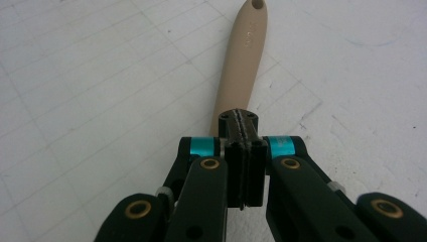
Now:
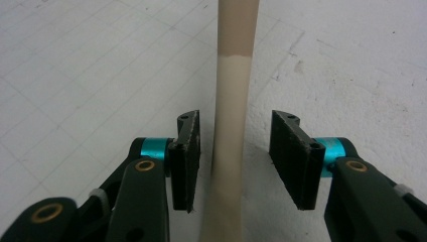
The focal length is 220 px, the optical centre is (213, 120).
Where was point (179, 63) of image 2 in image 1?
[185, 105]
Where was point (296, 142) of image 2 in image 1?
on the gripper
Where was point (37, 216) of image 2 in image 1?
on the gripper
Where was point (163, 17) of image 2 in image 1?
[183, 46]
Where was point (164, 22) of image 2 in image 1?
[182, 53]
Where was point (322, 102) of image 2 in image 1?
hidden
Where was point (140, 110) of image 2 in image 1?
[132, 150]
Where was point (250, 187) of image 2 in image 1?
out of view
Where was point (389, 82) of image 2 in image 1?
[392, 185]
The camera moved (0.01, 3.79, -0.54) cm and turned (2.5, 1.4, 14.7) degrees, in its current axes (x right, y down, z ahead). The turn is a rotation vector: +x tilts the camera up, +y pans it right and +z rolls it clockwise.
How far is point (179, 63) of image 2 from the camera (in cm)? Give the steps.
In image 1: (185, 105)
Lens distortion: small
Corrected for the turn = (185, 105) rotated by (-2.5, -1.4, -14.7) degrees = (178, 123)
Disparity in y = 123 - 63 = 60 px
Pixels from centre = 123 - 120 = 3 px
Depth = (focal length * move down - pixels from centre * move ahead) / disparity = (220 * 3.79 - 3 * (-0.54)) / 60 = (833.8 - (-1.62)) / 60 = 835.42 / 60 = 13.9 cm
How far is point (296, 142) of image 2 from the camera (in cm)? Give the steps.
In image 1: it moves with the camera, so can't triangulate
Depth by eye ≈ 7.2 cm
